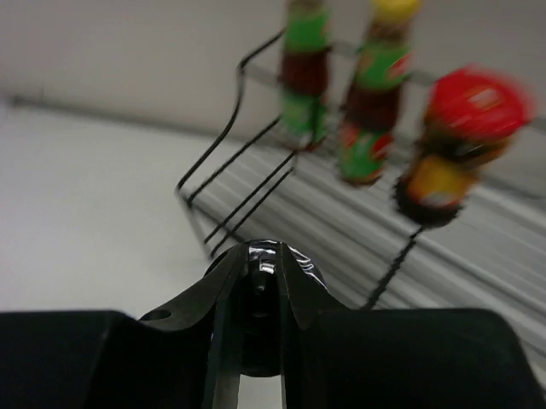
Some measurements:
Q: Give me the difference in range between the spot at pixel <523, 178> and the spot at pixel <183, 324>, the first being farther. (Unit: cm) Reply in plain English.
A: From the viewpoint, the spot at pixel <523, 178> is farther than the spot at pixel <183, 324> by approximately 45.8 centimetres.
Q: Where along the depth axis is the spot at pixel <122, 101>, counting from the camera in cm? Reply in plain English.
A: The picture puts the spot at pixel <122, 101> at a depth of 63.8 centimetres.
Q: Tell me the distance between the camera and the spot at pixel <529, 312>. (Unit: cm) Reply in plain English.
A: The camera is separated from the spot at pixel <529, 312> by 41.2 centimetres.
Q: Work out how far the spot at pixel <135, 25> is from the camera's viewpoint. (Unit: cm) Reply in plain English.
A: The spot at pixel <135, 25> sits 49.8 centimetres from the camera.
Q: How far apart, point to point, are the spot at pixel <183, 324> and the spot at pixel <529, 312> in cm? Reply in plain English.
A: distance from the spot at pixel <183, 324> to the spot at pixel <529, 312> is roughly 49.2 centimetres
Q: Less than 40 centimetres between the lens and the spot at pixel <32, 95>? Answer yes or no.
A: no
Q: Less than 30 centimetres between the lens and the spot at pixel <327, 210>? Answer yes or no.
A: no
